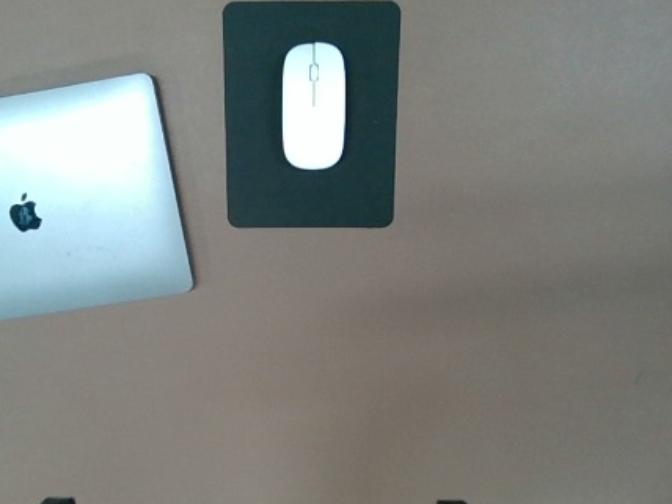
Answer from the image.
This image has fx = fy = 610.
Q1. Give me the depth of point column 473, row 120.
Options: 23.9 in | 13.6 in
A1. 23.9 in

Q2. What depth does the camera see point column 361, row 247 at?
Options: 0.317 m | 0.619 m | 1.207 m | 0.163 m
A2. 0.619 m

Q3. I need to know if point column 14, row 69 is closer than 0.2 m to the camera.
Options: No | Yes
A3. No

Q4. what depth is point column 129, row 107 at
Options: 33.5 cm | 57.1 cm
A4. 57.1 cm

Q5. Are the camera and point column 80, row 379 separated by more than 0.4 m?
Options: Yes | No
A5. Yes

